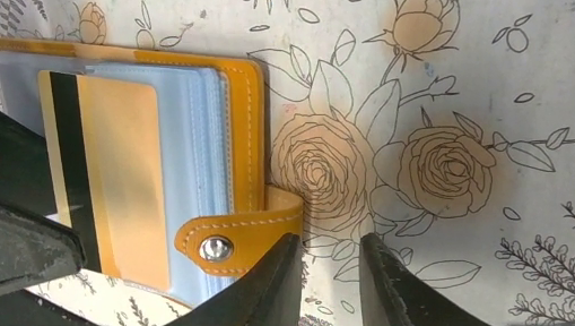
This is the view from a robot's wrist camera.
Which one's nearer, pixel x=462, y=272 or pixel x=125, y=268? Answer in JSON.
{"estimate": "pixel x=462, y=272"}
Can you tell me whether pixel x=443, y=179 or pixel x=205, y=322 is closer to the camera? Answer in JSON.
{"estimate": "pixel x=205, y=322"}
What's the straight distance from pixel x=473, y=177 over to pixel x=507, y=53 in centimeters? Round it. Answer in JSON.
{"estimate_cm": 3}
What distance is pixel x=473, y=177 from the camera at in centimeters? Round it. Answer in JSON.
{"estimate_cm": 12}
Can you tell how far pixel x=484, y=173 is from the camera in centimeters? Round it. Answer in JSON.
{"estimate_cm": 12}
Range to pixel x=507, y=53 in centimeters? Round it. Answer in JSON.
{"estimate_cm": 11}
